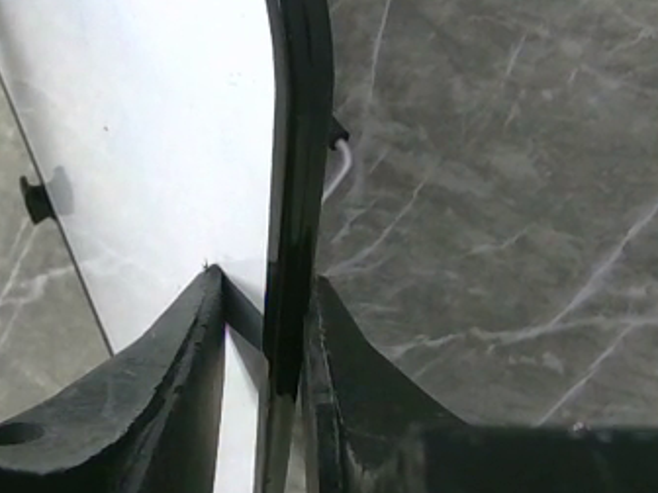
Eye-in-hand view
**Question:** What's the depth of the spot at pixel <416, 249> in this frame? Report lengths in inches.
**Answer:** Its depth is about 12.8 inches.

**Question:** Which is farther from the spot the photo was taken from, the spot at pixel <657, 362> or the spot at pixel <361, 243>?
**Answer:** The spot at pixel <361, 243> is further away.

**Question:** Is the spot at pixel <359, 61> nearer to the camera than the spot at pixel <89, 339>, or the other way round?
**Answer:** The spot at pixel <359, 61> is nearer.

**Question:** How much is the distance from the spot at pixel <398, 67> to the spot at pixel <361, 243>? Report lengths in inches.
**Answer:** Around 3.1 inches, point to point.

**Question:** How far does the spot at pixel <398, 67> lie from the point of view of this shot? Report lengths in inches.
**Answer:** Its depth is about 13.0 inches.

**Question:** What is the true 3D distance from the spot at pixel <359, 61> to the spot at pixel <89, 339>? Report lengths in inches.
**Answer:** roughly 9.4 inches

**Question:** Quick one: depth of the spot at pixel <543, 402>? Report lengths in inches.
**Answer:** Approximately 11.6 inches.

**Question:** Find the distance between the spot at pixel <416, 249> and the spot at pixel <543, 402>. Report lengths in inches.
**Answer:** Looks like 3.1 inches.

